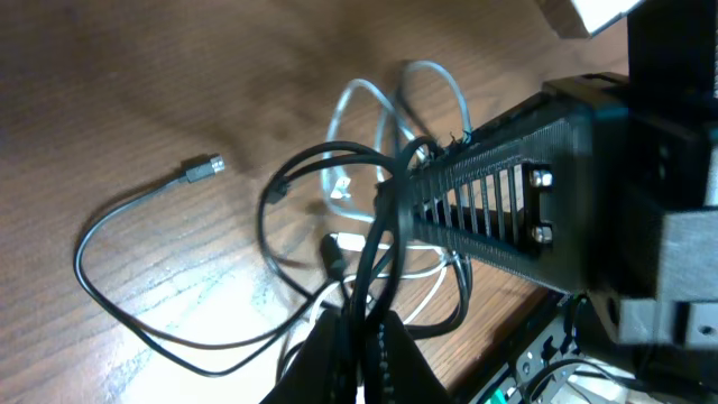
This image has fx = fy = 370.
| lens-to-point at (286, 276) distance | 0.248 meters |
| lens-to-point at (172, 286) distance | 0.216 meters |
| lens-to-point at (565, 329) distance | 0.353 meters |
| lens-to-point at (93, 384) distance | 0.199 meters |
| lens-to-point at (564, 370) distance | 0.358 meters |
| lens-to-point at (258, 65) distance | 0.233 meters |
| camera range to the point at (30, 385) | 0.187 meters |
